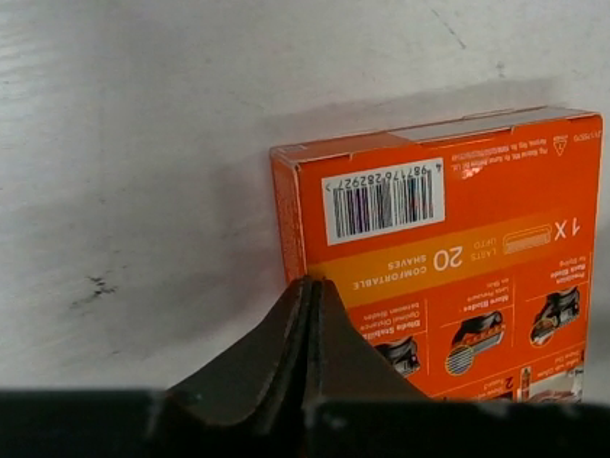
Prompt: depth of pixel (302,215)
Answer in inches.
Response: 5.6 inches

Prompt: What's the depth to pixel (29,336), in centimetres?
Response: 15.4 centimetres

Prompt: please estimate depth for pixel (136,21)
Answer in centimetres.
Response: 14.1 centimetres

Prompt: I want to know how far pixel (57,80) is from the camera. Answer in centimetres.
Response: 13.9 centimetres

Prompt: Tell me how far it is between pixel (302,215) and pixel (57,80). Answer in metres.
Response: 0.067 metres

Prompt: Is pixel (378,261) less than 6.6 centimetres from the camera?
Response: no

